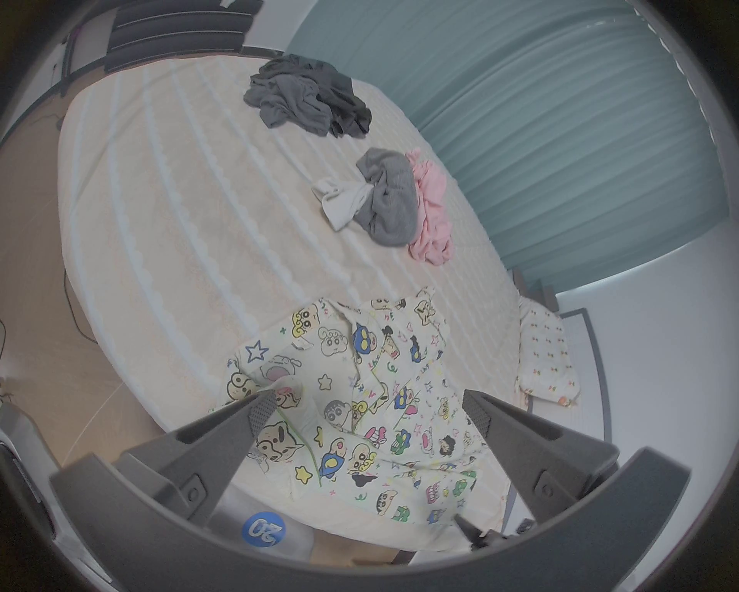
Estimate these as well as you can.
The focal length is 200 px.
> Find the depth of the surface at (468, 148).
1.085 m.
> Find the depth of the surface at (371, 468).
0.228 m.
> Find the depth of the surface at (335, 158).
0.409 m.
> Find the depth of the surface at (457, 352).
0.481 m.
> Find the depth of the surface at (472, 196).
1.273 m.
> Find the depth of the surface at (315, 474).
0.176 m.
